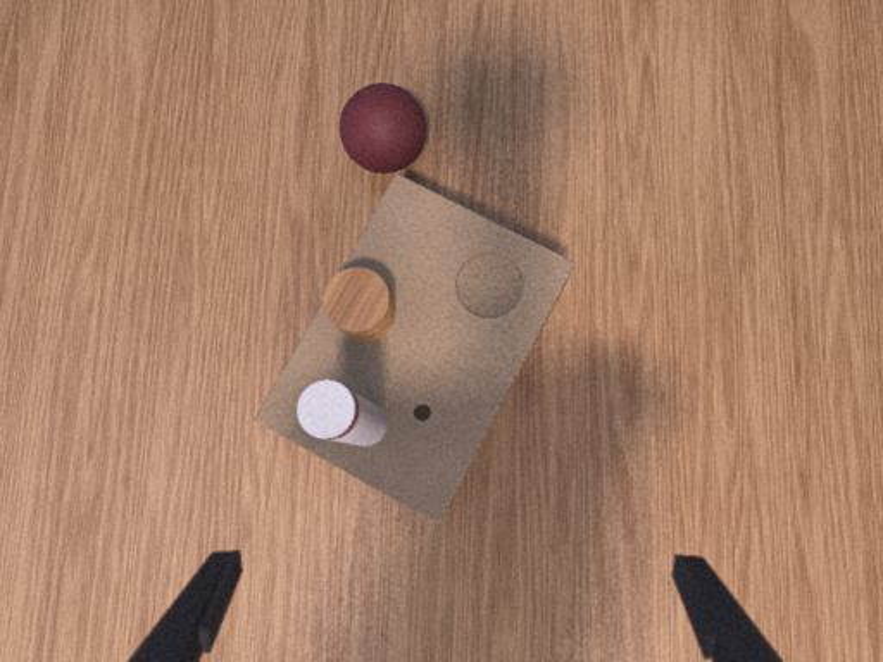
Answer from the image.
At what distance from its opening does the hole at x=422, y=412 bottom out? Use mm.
approx. 5 mm

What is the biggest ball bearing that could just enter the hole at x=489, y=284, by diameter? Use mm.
approx. 25 mm

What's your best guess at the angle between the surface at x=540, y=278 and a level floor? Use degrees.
approx. 0°

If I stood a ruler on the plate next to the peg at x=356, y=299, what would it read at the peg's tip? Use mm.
approx. 21 mm

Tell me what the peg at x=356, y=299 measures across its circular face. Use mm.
approx. 22 mm

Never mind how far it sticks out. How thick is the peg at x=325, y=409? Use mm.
approx. 15 mm

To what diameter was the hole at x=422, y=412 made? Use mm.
approx. 6 mm

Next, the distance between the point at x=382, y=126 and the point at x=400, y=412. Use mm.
approx. 115 mm

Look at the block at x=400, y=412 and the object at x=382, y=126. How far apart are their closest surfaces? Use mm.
approx. 13 mm

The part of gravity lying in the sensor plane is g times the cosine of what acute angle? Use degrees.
approx. 79°

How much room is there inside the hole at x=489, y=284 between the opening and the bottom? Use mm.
approx. 3 mm

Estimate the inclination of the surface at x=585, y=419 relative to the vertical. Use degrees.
approx. 90°

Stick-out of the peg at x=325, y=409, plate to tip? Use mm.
approx. 69 mm

